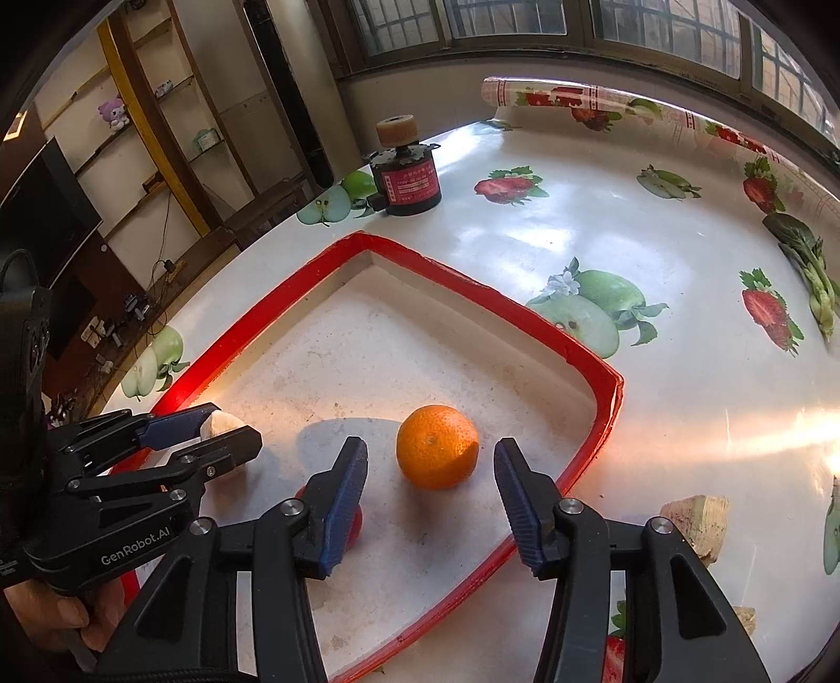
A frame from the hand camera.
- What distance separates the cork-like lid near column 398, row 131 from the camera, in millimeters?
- About 215 mm.
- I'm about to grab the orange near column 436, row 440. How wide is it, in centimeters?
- About 3.3 cm.
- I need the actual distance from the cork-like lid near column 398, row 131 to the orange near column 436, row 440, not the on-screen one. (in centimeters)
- About 23.9 cm.
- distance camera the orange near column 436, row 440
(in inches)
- About 4.8 in.
